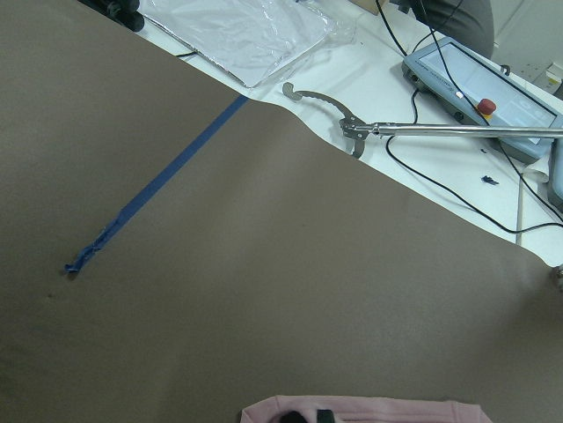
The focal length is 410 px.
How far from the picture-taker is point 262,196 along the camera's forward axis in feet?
1.183

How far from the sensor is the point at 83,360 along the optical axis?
0.244 metres

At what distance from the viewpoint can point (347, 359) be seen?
0.295 metres

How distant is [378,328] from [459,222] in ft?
0.546

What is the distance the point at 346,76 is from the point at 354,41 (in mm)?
130

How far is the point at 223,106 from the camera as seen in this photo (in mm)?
415

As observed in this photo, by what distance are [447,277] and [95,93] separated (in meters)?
0.360

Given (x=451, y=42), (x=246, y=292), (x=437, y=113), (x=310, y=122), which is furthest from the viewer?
(x=451, y=42)

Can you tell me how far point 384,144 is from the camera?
2.081 ft

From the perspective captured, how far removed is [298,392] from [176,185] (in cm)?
18.6

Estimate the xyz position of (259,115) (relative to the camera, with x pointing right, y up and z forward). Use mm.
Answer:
(-23, 102, 423)

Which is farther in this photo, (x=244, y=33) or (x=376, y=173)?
(x=244, y=33)

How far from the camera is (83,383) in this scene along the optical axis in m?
0.236

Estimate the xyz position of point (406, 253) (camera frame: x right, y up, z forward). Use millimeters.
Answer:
(113, -36, 372)

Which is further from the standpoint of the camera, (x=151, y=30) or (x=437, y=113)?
(x=437, y=113)

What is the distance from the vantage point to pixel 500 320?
0.359m

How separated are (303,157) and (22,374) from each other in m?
0.284

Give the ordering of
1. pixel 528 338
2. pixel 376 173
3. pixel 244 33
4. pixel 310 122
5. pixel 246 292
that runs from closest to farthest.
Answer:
pixel 246 292 < pixel 528 338 < pixel 376 173 < pixel 310 122 < pixel 244 33

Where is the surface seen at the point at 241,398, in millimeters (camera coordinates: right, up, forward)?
(-25, -116, 258)

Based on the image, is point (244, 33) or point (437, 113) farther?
point (437, 113)

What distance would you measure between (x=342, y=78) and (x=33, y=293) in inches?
23.25

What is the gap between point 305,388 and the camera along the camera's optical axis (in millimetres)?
274

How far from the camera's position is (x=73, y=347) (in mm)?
246
